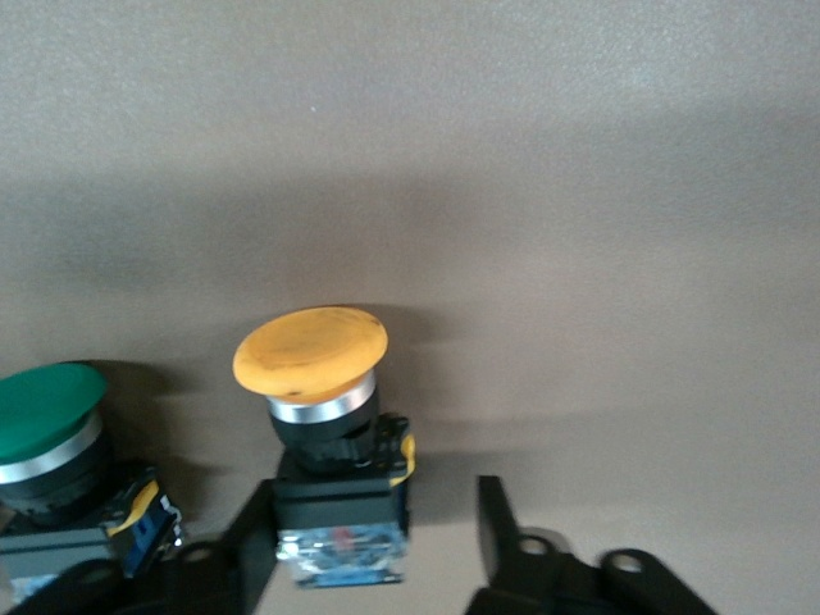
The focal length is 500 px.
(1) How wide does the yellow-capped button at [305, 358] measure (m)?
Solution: 0.036
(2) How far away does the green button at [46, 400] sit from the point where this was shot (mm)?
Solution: 133
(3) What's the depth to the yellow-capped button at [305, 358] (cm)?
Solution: 11.9
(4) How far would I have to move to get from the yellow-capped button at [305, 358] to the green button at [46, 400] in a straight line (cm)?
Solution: 7.6
